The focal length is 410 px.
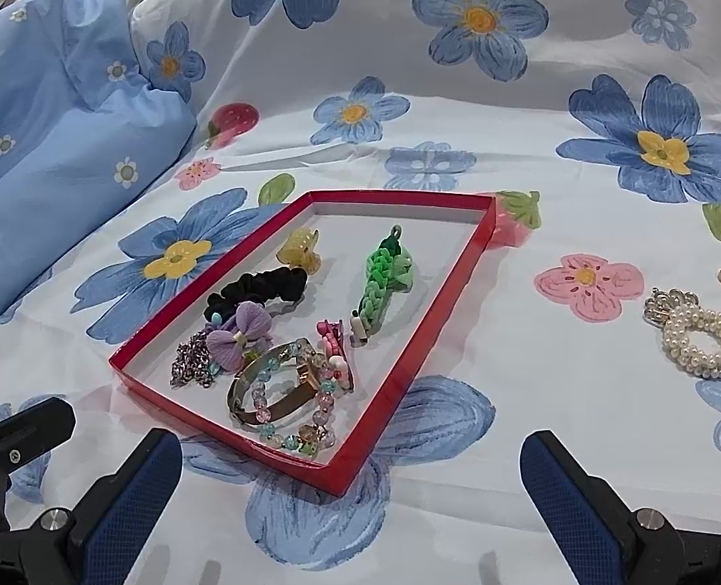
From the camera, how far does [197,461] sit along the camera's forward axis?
0.663 ft

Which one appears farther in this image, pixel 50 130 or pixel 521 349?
pixel 50 130

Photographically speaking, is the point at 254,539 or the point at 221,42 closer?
the point at 254,539

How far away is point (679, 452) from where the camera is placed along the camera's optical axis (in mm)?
146

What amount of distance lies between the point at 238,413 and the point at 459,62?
0.51 m

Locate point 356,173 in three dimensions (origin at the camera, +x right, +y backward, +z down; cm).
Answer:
(-0.4, -50.3, -15.0)

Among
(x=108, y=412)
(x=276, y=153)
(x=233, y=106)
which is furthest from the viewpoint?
(x=233, y=106)

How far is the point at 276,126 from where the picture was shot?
613mm

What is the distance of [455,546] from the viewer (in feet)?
0.46

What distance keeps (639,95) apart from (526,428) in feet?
1.65

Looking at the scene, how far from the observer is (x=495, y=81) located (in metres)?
0.48

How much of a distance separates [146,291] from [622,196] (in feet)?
1.63

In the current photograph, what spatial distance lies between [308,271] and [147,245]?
0.848ft

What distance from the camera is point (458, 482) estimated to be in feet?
0.55

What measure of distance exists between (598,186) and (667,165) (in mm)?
143

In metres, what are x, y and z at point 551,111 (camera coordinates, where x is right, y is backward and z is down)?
(0.255, -0.471, -0.245)

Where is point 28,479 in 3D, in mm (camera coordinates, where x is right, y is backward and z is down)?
(-199, -167, 110)

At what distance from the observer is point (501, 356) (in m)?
0.23

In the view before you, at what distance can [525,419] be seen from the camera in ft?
0.62

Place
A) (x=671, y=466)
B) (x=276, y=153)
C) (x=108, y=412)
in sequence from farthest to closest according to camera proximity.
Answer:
(x=276, y=153) > (x=108, y=412) > (x=671, y=466)

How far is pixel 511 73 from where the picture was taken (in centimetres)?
46.8

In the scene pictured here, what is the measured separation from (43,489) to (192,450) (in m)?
0.09

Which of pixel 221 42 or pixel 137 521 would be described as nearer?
pixel 137 521
